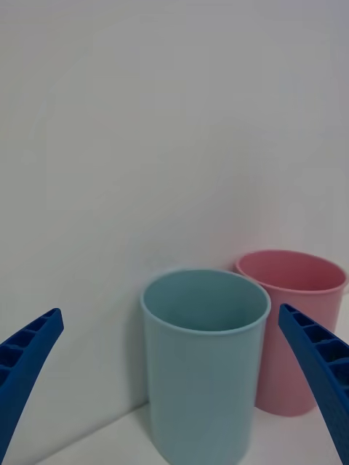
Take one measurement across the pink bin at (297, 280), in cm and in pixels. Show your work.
Real span ≈ 26.8 cm
Edge pixels: (256, 406), (296, 252)
Span in pixels = sqrt((296 - 256)^2 + (406 - 252)^2) = 159 px
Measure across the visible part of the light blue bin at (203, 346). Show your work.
Real span ≈ 13.8 cm
Edge pixels: (147, 367), (258, 367)
Span in pixels = 258 - 147 = 111 px
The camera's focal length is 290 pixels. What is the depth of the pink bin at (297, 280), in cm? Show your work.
Depth = focal length * real span / span in pixels = 290 * 26.8 / 159 = 48.9 cm
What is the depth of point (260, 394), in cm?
44.6
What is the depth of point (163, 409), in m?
0.36
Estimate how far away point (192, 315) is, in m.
0.45
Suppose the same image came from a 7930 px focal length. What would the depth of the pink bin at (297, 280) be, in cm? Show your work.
Depth = focal length * real span / span in pixels = 7930 * 26.8 / 159 = 1336.6 cm
